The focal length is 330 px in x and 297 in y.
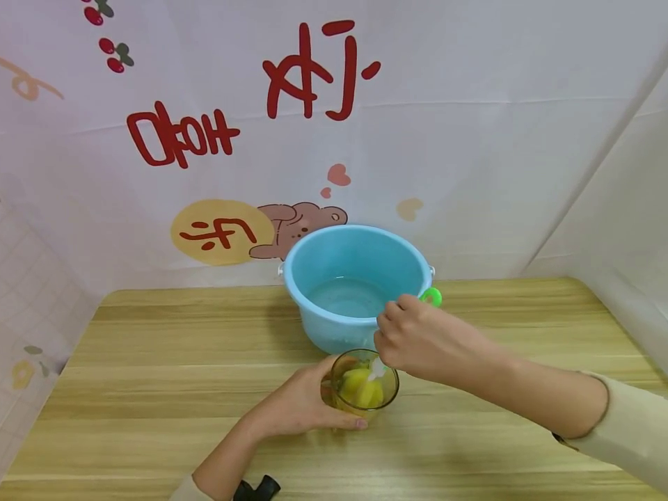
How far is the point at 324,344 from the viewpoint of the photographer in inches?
20.78

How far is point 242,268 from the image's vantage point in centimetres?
64.4

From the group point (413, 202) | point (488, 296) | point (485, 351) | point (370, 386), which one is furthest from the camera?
point (488, 296)

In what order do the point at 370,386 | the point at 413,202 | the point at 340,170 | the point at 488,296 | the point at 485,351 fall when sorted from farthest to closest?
the point at 488,296
the point at 413,202
the point at 340,170
the point at 370,386
the point at 485,351

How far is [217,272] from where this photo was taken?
2.063 feet

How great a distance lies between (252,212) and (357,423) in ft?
1.254

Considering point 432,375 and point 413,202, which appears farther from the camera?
point 413,202

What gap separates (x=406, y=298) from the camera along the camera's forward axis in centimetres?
34.0

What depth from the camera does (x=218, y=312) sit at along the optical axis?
24.50 inches

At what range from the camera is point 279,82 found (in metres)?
0.379

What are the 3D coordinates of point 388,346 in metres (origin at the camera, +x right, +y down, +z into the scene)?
(0.052, 0.104, 0.327)

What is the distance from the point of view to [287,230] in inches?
23.38

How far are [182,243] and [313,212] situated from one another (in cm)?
24.6

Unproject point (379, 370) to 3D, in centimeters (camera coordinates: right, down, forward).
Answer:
(5.5, 16.5, 41.5)

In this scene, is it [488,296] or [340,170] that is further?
[488,296]

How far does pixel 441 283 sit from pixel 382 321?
0.422 m

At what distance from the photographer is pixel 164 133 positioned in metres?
0.403

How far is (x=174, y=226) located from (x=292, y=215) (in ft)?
0.673

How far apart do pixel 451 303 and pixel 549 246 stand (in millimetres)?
216

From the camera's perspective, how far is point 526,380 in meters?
0.286

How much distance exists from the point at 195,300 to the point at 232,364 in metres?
0.167

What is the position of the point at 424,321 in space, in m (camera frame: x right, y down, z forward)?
(0.082, 0.072, 0.310)

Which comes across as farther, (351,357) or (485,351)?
(351,357)
